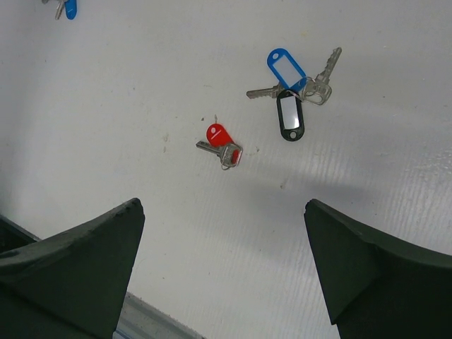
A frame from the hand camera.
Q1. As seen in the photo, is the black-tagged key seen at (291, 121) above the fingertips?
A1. yes

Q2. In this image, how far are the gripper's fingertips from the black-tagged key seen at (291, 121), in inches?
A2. 5.4

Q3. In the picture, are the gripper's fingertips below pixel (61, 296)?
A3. no

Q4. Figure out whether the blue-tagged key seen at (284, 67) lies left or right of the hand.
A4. right

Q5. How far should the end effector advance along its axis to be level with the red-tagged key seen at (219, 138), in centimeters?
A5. 12.9

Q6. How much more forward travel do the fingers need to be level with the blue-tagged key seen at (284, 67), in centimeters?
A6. 15.9

